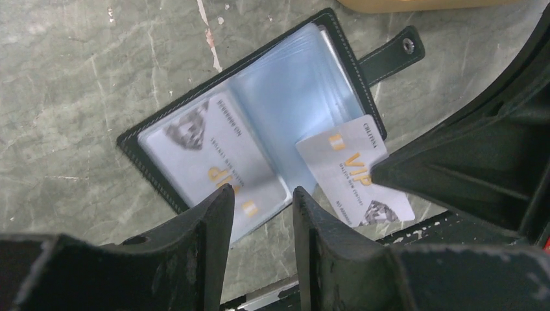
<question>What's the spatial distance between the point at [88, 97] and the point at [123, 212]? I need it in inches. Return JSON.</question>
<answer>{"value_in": 3}</answer>
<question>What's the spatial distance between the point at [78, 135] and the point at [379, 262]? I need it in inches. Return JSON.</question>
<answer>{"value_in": 7}</answer>
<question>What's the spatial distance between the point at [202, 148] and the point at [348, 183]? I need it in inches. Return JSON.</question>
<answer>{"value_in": 4}</answer>
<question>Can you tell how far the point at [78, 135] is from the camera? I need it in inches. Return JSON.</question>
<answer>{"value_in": 6}</answer>
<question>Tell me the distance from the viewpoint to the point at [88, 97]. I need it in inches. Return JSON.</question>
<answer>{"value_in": 6}</answer>
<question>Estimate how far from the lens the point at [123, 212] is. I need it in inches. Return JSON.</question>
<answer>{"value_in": 7}</answer>
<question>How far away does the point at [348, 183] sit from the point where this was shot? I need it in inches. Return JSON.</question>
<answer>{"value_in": 8}</answer>
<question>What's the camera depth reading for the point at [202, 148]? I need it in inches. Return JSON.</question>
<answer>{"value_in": 7}</answer>
